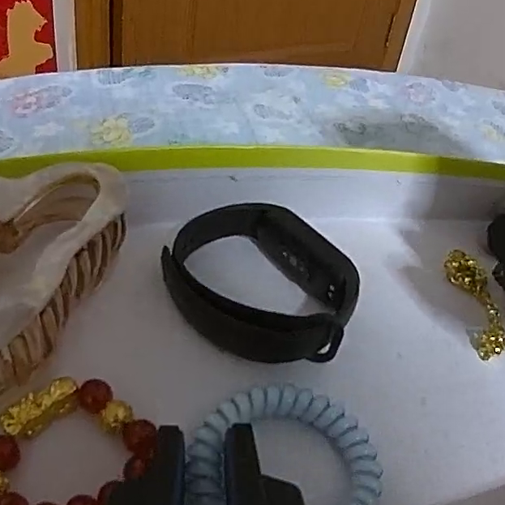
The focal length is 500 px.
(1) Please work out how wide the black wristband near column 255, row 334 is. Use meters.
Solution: Around 0.067 meters, I'd say.
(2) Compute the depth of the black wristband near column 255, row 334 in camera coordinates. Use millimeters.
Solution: The camera is 145 millimeters from the black wristband near column 255, row 334.
